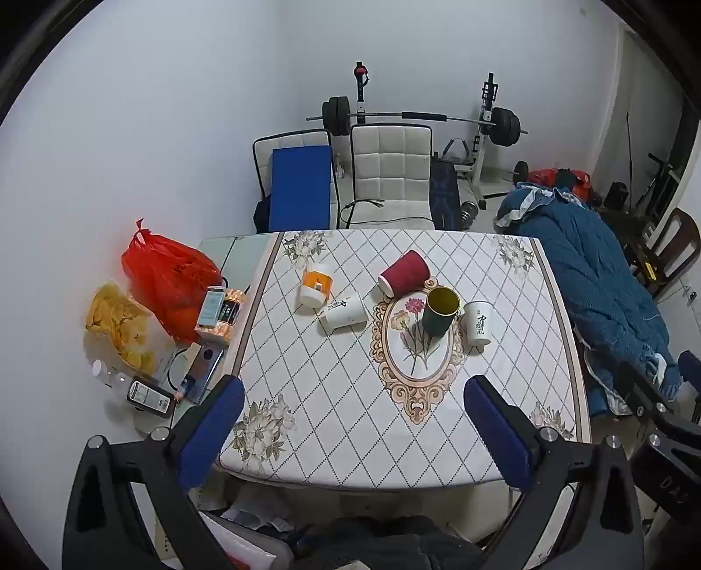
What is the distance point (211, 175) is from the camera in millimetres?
863

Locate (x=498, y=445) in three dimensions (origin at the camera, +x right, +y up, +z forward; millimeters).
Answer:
(56, -56, 80)

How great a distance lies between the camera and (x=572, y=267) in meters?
1.094

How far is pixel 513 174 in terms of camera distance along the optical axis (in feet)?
7.057

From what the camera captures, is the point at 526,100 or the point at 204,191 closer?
the point at 204,191

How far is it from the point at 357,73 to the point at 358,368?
1926 millimetres

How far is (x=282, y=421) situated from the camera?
19.98 inches

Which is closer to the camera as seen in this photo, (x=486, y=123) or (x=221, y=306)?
(x=221, y=306)

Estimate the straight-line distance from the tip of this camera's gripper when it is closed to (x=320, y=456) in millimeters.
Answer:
436

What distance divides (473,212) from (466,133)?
2.647 ft

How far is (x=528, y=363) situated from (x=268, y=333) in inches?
24.89

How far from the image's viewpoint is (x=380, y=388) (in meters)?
0.536

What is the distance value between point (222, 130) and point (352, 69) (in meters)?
1.359

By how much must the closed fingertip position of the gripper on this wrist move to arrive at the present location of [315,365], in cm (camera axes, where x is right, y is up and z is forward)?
(-8.1, -11.5, 44.6)

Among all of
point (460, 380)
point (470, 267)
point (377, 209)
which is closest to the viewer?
point (460, 380)

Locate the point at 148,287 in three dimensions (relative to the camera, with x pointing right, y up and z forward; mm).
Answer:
(-507, 25, 532)

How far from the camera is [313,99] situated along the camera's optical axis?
5.730 ft

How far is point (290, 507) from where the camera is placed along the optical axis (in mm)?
911

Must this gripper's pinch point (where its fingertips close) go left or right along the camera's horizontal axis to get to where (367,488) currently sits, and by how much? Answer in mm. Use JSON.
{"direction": "right", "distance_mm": 30}

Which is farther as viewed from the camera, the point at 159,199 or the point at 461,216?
the point at 461,216

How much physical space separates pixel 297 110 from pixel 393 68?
823mm

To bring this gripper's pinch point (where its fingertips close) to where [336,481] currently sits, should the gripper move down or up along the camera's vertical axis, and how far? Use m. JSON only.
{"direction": "down", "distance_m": 0.318}

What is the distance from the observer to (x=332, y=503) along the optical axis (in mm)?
920

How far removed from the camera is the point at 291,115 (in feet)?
5.114

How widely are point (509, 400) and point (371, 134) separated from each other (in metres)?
1.213

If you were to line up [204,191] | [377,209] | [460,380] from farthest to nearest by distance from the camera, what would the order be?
[377,209] > [204,191] > [460,380]

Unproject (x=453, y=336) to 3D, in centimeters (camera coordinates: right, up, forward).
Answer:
(23.3, -9.0, 58.6)
